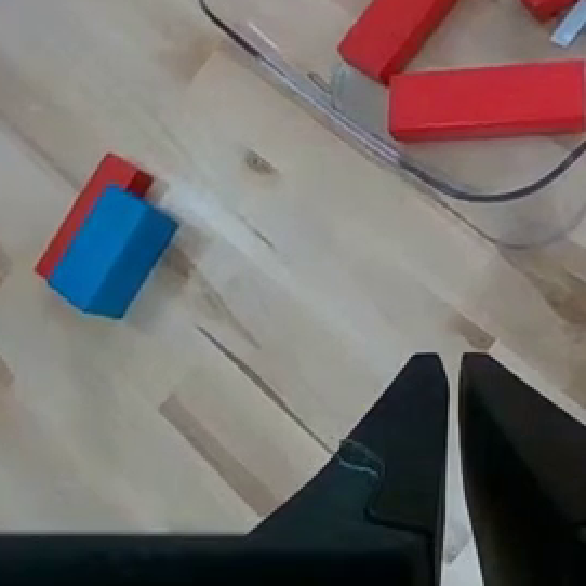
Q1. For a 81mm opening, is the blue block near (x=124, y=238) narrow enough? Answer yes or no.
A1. yes

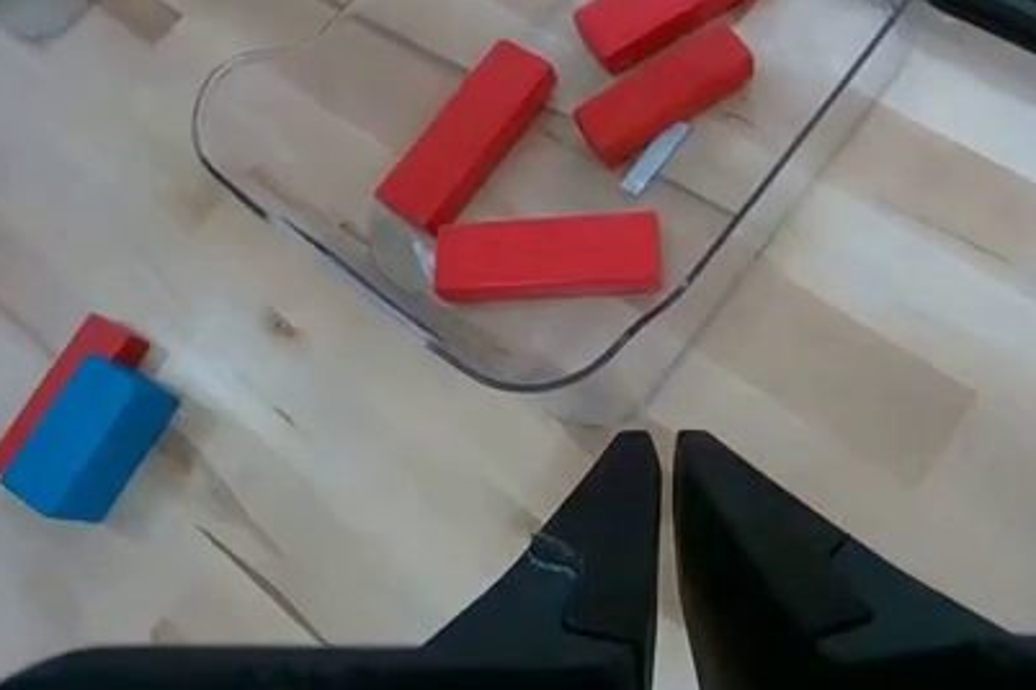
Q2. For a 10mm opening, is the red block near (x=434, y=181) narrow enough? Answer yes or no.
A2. no

